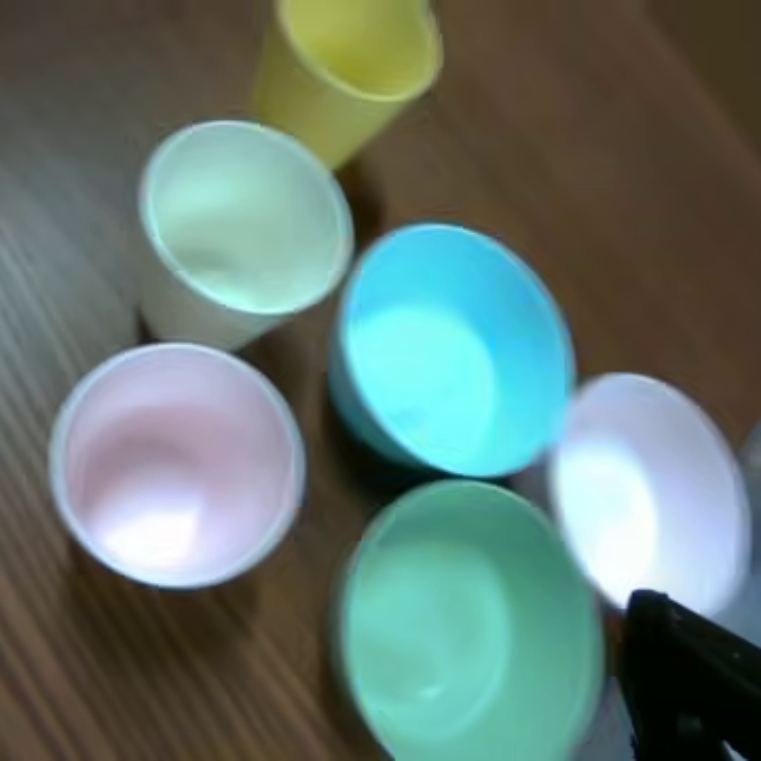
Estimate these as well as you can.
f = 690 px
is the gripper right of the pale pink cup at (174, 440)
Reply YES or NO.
YES
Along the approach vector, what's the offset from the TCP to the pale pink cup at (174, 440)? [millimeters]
174
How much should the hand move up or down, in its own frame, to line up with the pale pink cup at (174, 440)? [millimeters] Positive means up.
-74
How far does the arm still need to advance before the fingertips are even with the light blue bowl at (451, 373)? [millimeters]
253
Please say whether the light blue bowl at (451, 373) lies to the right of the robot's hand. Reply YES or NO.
YES
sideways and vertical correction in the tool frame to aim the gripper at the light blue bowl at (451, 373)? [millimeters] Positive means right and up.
[81, -81]
